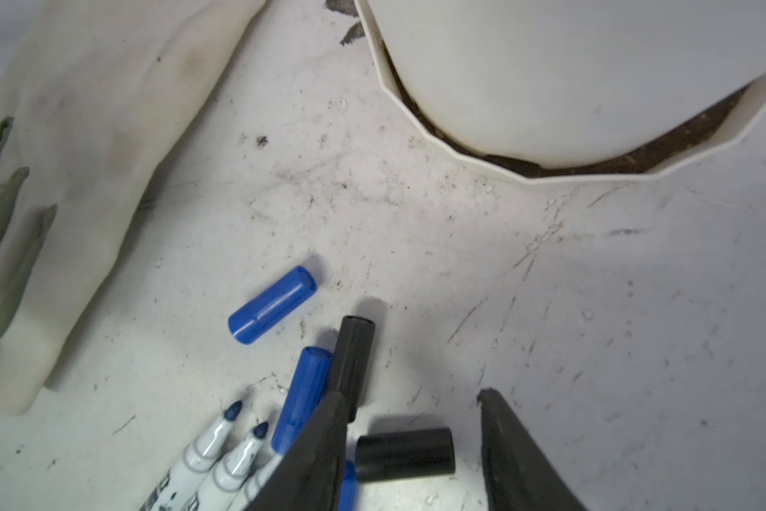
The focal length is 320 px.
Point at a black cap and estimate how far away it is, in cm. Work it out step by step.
Location: (400, 454)
Edges: (355, 459), (453, 450)
Apparent size = √((453 − 355)² + (459 − 450)²) = 98 px
Physical size ≈ 3.4 cm
Distance from the camera = focal length × physical size ÷ apparent size = 320 × 3.4 ÷ 98 = 11.1 cm
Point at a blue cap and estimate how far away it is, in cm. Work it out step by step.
Location: (293, 289)
Edges: (233, 335), (310, 275)
Apparent size = √((310 − 233)² + (335 − 275)²) = 98 px
Physical size ≈ 3.8 cm
Distance from the camera = focal length × physical size ÷ apparent size = 320 × 3.8 ÷ 98 = 12.4 cm
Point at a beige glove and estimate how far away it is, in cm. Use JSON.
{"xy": [120, 60], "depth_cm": 15.3}
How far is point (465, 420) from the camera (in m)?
0.117
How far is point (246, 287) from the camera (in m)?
0.139
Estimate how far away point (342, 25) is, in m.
0.151
